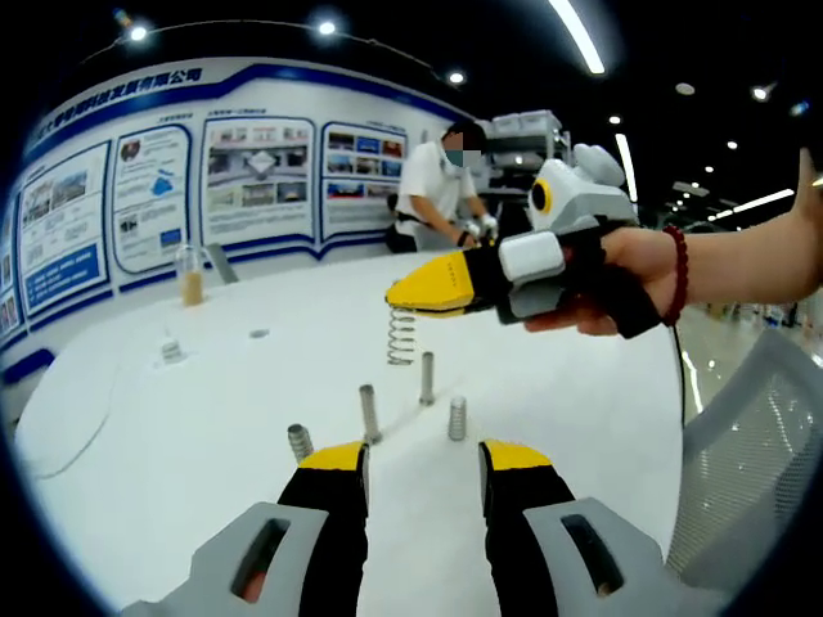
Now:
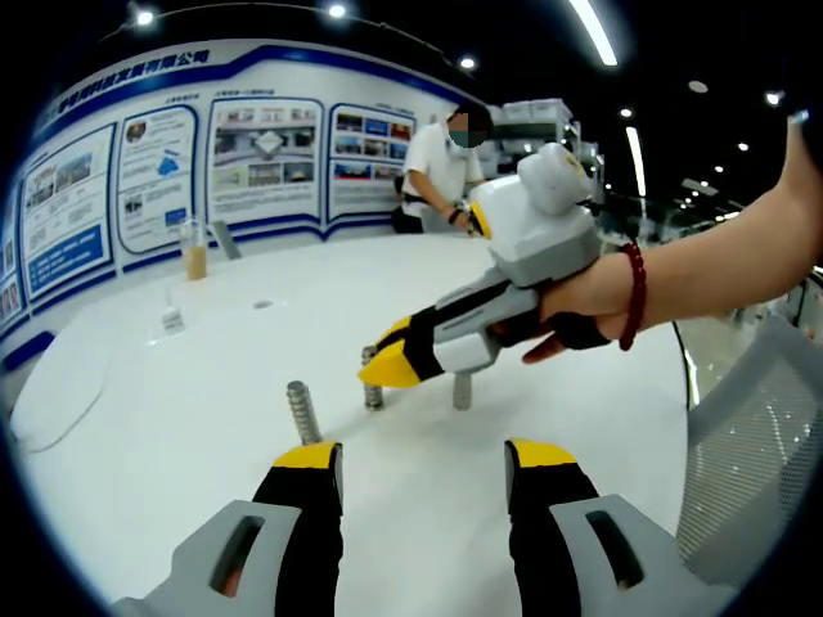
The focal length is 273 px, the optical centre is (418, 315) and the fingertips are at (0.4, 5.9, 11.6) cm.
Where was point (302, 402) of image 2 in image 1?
[302, 444]
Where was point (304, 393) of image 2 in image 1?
[303, 436]
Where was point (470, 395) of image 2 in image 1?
[465, 424]
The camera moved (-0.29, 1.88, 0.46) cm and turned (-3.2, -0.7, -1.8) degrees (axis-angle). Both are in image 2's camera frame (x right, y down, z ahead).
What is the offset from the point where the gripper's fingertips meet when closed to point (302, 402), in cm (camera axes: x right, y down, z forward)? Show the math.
In image 1: (302, 444)
Lens distortion: too large to triangulate
Depth by eye ≈ 16.0 cm
Right of the camera ≈ -7.5 cm
Down from the camera ≈ 5.7 cm
Offset = (right, down, depth) − fingertips = (-7.5, 5.7, 16.0) − (0.4, 5.9, 11.6) = (-7.9, -0.2, 4.4) cm
Between the fingers? no
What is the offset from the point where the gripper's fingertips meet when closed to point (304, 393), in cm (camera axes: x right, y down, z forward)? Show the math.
In image 1: (303, 436)
Lens distortion: too large to triangulate
Depth by eye ≈ 16.0 cm
Right of the camera ≈ -7.4 cm
Down from the camera ≈ 5.1 cm
Offset = (right, down, depth) − fingertips = (-7.4, 5.1, 16.0) − (0.4, 5.9, 11.6) = (-7.8, -0.8, 4.4) cm
Between the fingers? no
